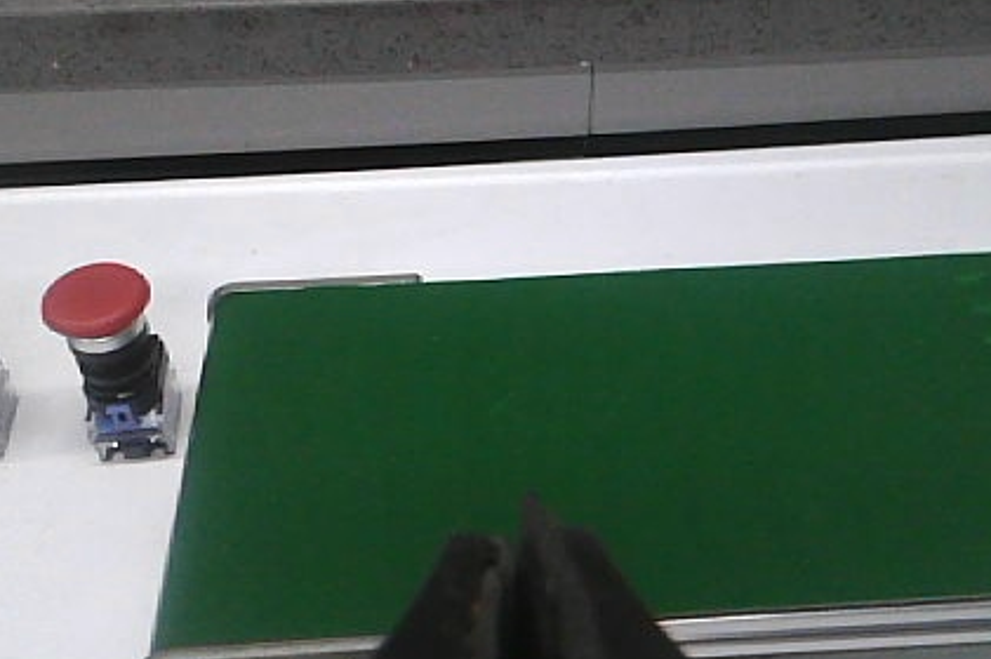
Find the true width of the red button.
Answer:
3.8 cm wide.
